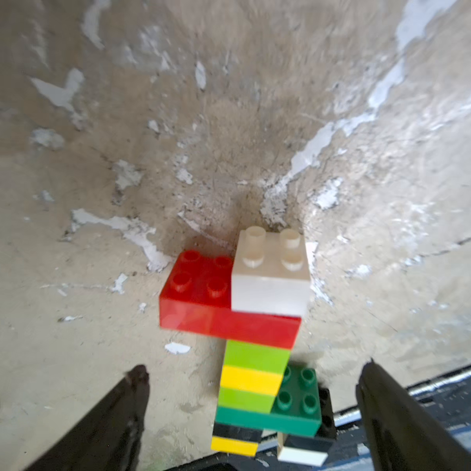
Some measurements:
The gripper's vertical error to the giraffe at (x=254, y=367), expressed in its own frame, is 1.3 in down.
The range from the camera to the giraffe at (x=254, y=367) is 5.4 in.
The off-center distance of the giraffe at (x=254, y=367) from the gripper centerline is 0.1 in left.
